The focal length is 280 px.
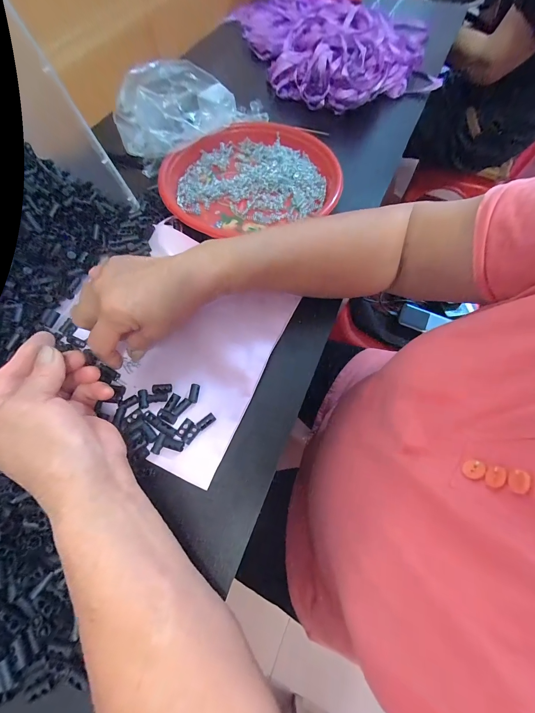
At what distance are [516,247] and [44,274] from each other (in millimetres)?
436

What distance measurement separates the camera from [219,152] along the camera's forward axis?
1.368 ft

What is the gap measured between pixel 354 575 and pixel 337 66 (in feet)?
2.14

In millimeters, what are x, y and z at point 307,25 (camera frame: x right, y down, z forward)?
(67, -564, 473)

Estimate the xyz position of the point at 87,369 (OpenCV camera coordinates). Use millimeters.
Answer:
(-157, 11, 243)

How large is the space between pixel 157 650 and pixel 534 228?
34.7 centimetres

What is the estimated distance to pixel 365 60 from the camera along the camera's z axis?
0.42 m

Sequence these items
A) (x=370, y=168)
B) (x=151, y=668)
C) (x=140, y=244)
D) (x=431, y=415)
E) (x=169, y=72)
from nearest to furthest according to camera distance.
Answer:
(x=151, y=668), (x=431, y=415), (x=140, y=244), (x=169, y=72), (x=370, y=168)

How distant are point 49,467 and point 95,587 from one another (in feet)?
0.24

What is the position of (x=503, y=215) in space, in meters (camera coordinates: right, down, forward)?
(0.170, -0.101, 0.199)

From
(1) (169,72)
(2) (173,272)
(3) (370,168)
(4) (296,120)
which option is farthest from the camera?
(3) (370,168)

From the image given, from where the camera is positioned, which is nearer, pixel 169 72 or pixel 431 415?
pixel 431 415

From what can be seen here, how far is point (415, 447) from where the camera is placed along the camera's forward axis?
7.86 inches

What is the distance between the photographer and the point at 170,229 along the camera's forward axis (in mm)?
354

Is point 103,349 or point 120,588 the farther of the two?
point 103,349

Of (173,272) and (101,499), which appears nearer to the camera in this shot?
(101,499)

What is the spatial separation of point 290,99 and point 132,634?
27.66 inches

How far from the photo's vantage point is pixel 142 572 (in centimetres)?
17.3

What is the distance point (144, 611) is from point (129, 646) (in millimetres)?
15

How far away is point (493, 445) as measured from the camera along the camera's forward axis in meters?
0.16

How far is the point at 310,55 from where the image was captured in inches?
17.75

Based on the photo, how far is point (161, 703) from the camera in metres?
0.15

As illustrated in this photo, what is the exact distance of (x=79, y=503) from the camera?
0.567 feet
